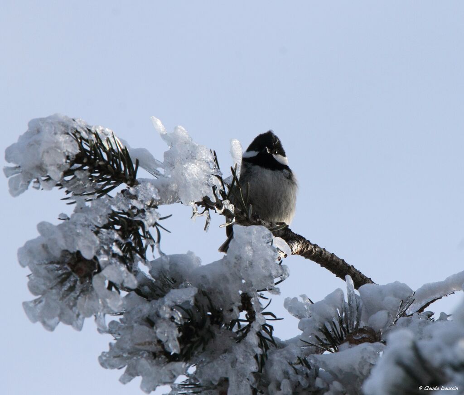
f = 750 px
Width-wise, the conifer branch at column 276, row 230 comes in at 1 cm.
distance from the conifer branch at column 276, row 230 to the tree branch at column 321, row 257 is roughly 6 cm
